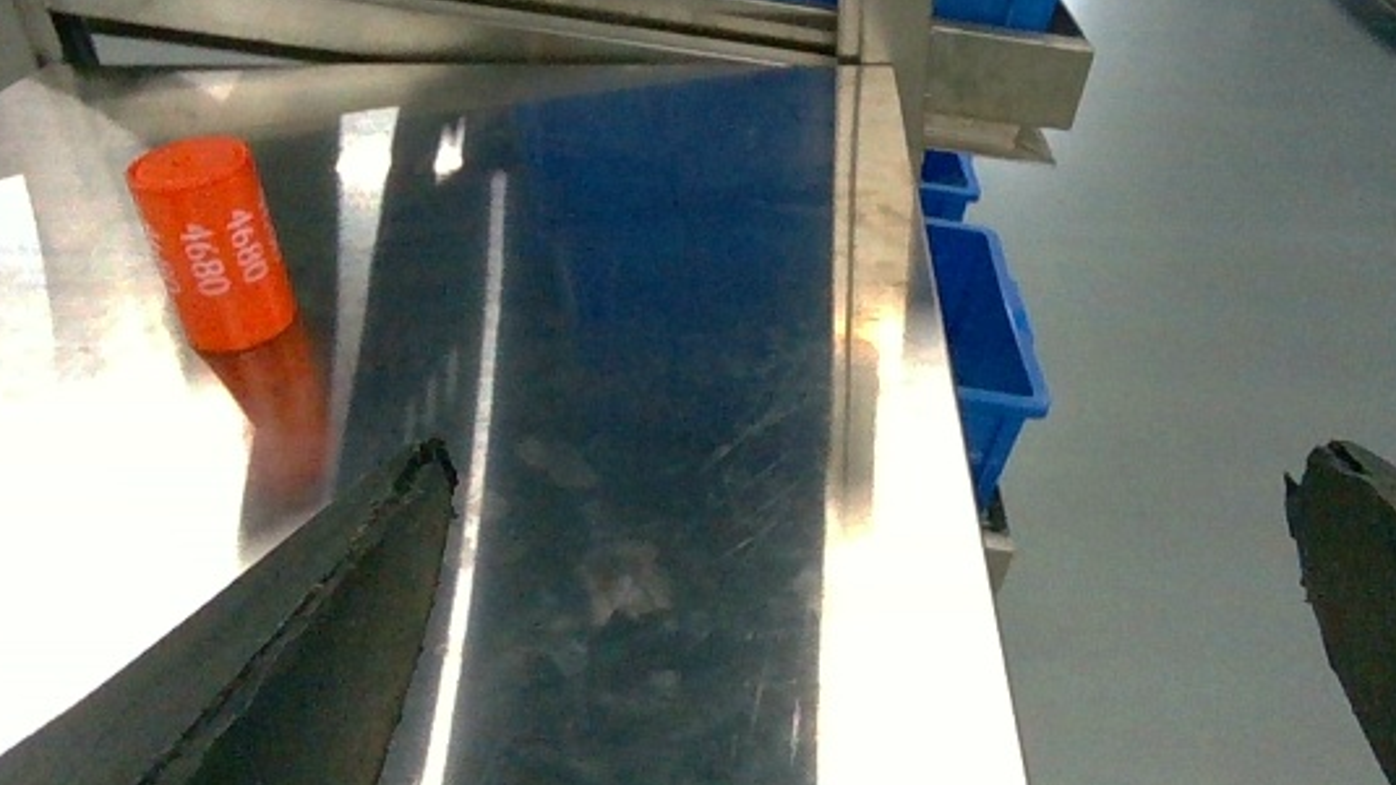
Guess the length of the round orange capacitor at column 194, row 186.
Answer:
It measures roughly 9.2 cm.
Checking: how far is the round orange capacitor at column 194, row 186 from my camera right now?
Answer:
41.5 cm or so.
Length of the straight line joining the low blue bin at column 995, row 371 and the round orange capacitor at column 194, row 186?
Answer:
About 95.3 cm.
